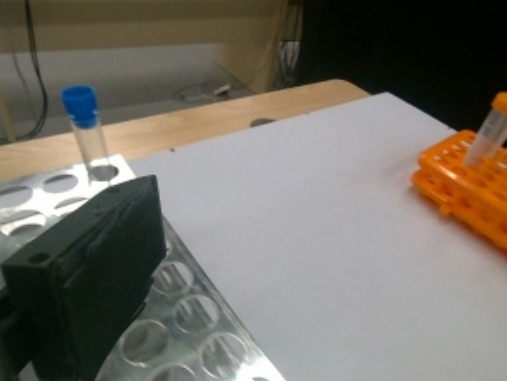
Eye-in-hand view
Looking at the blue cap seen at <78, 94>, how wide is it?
0.014 metres
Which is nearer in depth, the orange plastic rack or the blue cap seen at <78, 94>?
The blue cap is closer.
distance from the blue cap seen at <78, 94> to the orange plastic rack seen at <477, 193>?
~0.333 metres
